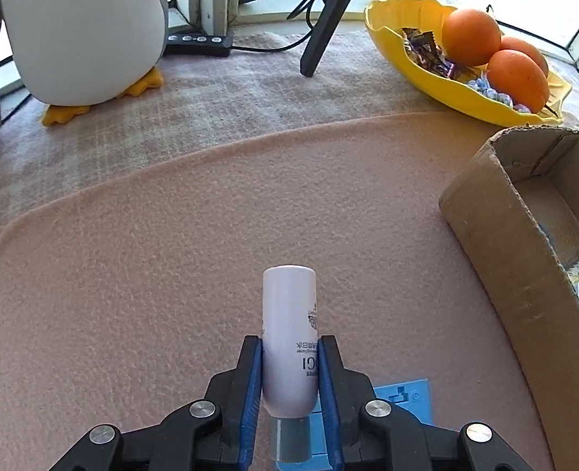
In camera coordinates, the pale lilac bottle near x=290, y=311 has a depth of 11.0 centimeters.
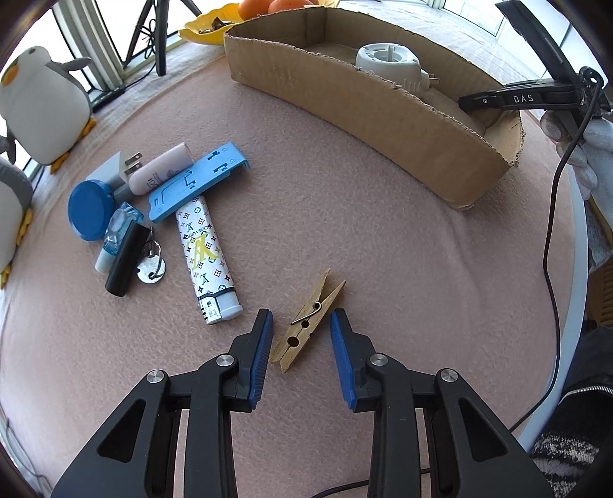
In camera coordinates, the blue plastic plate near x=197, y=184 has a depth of 13.8 centimeters.
